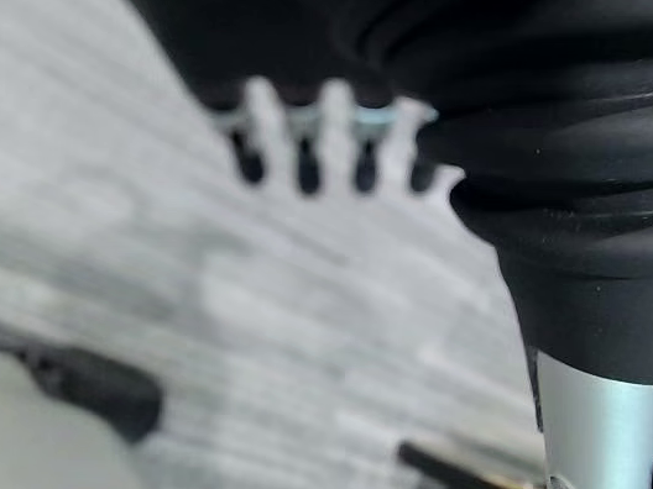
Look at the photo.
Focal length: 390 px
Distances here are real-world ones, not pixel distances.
The distance of point [285, 46] from point [616, 409] is about 13cm.
In this image, the depth of point [285, 46] is roughly 12cm.
In the real scene, point [484, 99] and point [637, 240] are separated by 4cm, point to point.
Looking at point [1, 476] and point [637, 240], the camera sits closer to point [637, 240].
The estimated depth of point [484, 99] from the camera is 6cm.
The Euclidean distance from point [246, 116] to point [1, 476] measures 16cm.
For point [259, 72] versus point [616, 409], the deeper object is point [259, 72].
Point [246, 116] lies at roughly 13cm from the camera.
